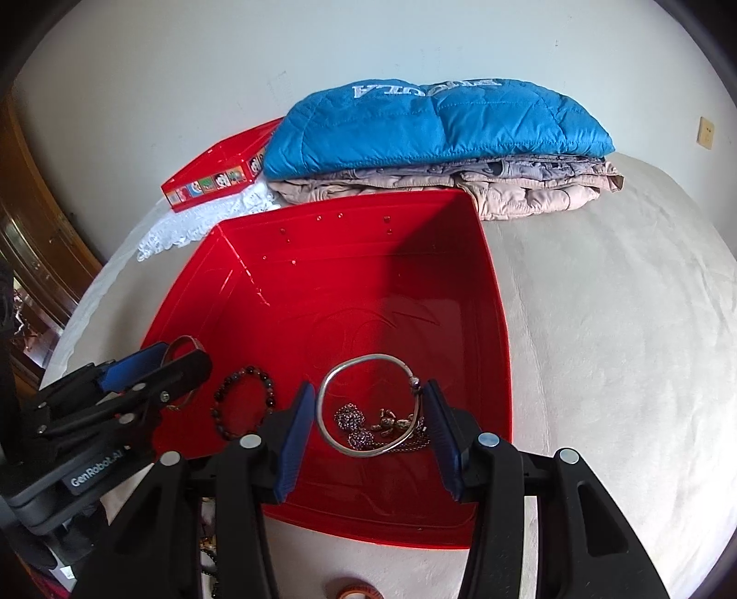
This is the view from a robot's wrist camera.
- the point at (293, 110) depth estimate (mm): 354
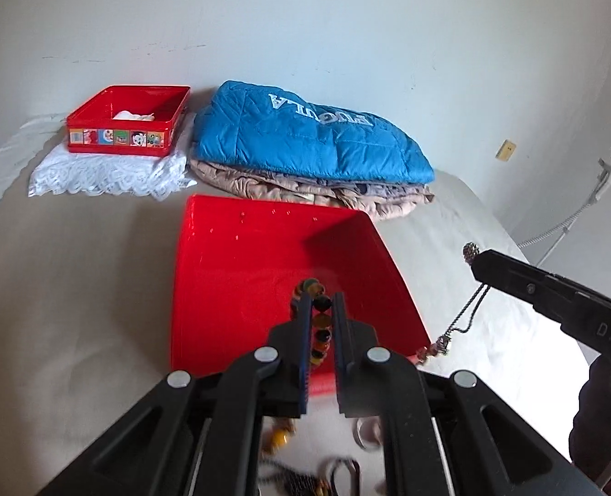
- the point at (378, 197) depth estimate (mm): 529
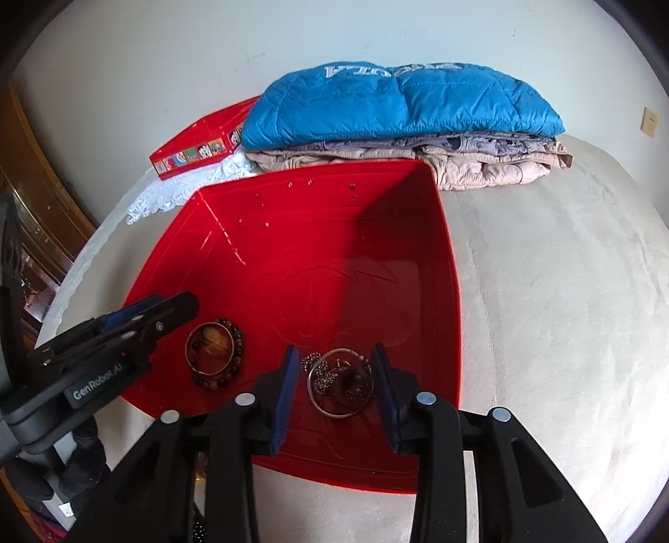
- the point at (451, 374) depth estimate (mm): 106
